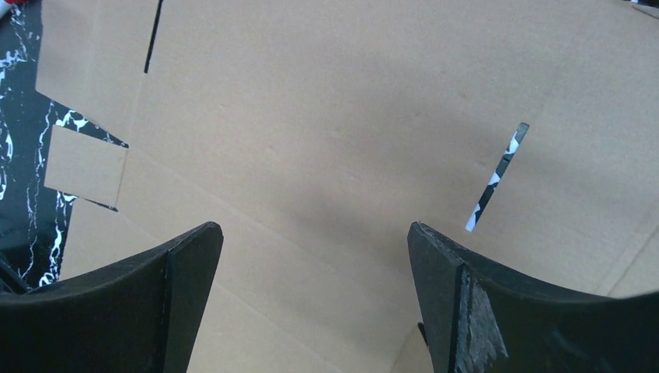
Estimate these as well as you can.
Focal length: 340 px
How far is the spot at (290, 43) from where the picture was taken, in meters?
approximately 0.206 meters

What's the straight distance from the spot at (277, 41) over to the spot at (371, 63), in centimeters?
approximately 6.4 centimeters

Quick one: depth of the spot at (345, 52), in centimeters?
approximately 19.3 centimeters

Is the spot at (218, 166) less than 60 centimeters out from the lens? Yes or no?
yes

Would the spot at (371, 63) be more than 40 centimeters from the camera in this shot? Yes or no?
no

